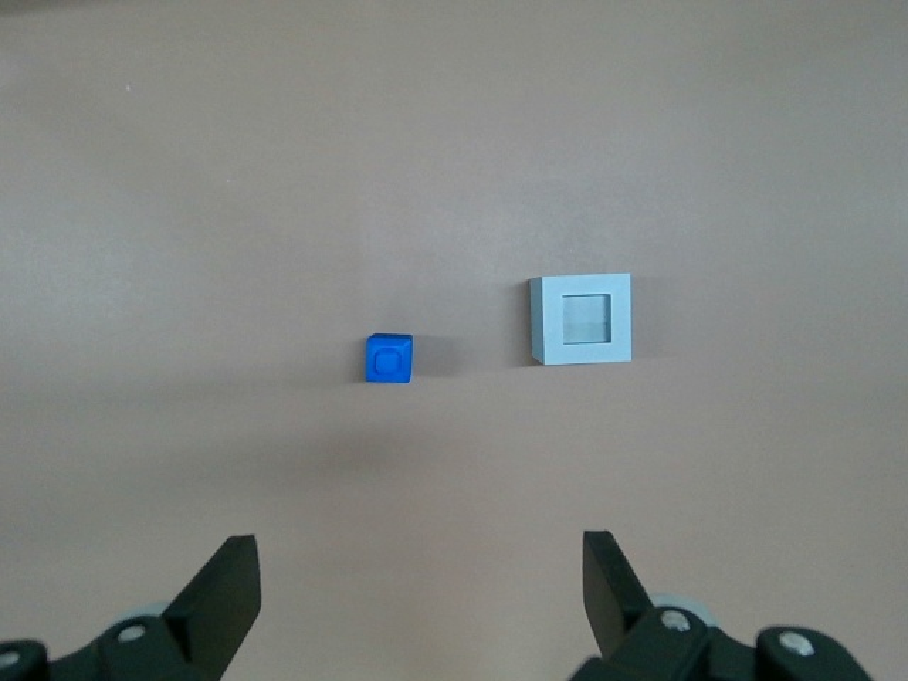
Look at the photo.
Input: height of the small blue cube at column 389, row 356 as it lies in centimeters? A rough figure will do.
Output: 7 centimetres
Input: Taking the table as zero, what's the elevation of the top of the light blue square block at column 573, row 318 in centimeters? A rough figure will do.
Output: 8 centimetres
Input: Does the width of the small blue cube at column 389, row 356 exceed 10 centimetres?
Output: nope
